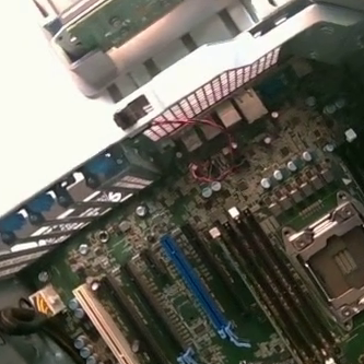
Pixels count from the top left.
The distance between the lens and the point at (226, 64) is 221 millimetres.
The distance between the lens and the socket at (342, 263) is 345 millimetres.
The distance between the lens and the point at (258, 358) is 351 millimetres.
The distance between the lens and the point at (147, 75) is 399 millimetres.
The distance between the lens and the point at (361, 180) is 347 millimetres.
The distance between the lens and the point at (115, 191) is 305 millimetres.
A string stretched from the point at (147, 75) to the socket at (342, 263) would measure 238 millimetres.
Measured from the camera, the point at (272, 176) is 358 millimetres away.
